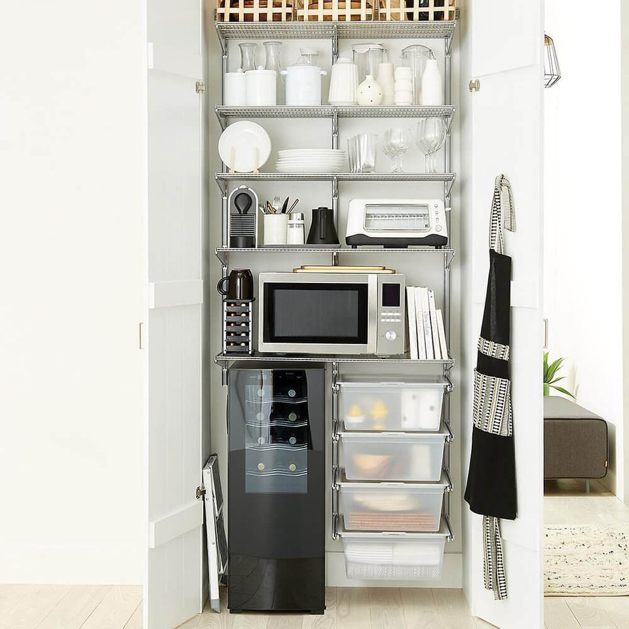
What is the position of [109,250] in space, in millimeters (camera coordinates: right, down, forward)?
(-873, -273, 2951)

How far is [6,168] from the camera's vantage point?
9.69 feet

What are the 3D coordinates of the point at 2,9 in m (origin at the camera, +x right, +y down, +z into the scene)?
(-1.32, -1.29, 2.92)

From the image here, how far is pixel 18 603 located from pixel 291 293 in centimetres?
167

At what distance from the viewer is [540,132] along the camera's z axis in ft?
7.69

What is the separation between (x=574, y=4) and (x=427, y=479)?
3.79 m

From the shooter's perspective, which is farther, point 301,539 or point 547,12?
point 547,12

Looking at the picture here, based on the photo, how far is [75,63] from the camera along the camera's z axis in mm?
2926

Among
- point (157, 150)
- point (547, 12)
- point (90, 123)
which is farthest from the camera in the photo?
point (547, 12)

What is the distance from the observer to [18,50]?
2930mm

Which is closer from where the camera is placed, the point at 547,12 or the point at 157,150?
the point at 157,150

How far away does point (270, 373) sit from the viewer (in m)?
2.70

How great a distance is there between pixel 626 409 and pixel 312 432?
7.15ft

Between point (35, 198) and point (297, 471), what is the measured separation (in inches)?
62.9

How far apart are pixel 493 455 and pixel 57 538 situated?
1875 millimetres

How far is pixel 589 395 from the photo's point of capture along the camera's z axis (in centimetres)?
457

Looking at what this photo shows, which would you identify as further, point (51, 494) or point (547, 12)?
point (547, 12)

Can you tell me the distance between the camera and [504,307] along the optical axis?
247 cm

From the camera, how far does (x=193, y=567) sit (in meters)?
2.73

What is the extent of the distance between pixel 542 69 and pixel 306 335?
49.2 inches

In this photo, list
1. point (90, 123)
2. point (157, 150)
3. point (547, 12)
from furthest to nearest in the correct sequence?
point (547, 12) > point (90, 123) > point (157, 150)

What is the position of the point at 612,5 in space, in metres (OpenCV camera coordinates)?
(1.77, -1.83, 4.11)

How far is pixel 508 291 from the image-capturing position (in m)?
2.47
